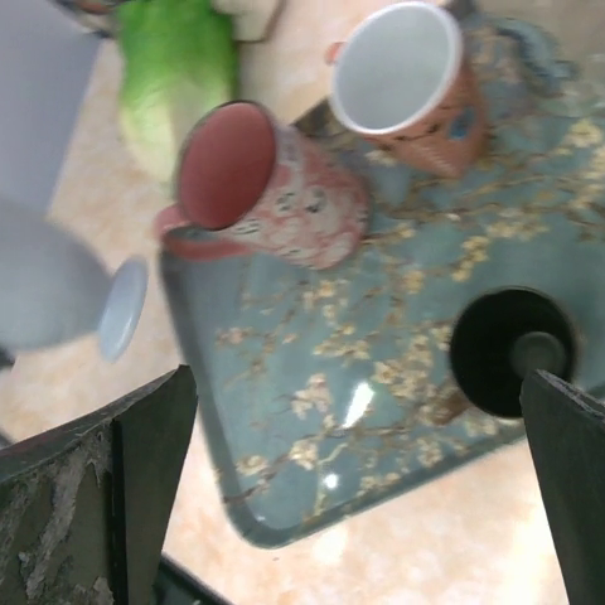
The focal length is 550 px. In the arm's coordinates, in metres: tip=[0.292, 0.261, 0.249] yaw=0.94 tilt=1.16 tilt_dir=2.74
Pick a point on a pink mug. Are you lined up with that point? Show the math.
Pink mug: pixel (267, 195)
Where the gripper would land if it went straight down: (497, 407)
Gap right in the image ≈ -0.121 m
Gap up in the image ≈ 0.125 m
Image right, in the arm's axes = (cos(yaw), sin(yaw)) = (cos(0.94), sin(0.94)) = (0.590, 0.808)
Image up, in the arm's axes = (-sin(yaw), cos(yaw)) = (-0.808, 0.590)
Move = gap right * image right + gap up * image up = -0.121 * (0.590, 0.808) + 0.125 * (-0.808, 0.590) = (-0.172, -0.024) m
Target = tip + move = (0.292, 0.261) + (-0.172, -0.024) = (0.120, 0.237) m
Distance to move = sqrt((-0.172)^2 + (-0.024)^2) = 0.174 m
Lined up (within 0.02 m)? 0.174 >= 0.02, so no
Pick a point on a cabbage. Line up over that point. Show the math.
Cabbage: pixel (174, 37)
Where the gripper would land if it went straight down: (497, 407)
Gap right in the image ≈ -0.254 m
Gap up in the image ≈ 0.309 m
Image right, in the arm's axes = (cos(yaw), sin(yaw)) = (cos(0.94), sin(0.94)) = (0.590, 0.808)
Image up, in the arm's axes = (-sin(yaw), cos(yaw)) = (-0.808, 0.590)
Move = gap right * image right + gap up * image up = -0.254 * (0.590, 0.808) + 0.309 * (-0.808, 0.590) = (-0.400, -0.023) m
Target = tip + move = (0.292, 0.261) + (-0.400, -0.023) = (-0.108, 0.238) m
Distance to move = sqrt((-0.400)^2 + (-0.023)^2) = 0.401 m
Lined up before the move (within 0.02 m)? 0.401 >= 0.02, so no
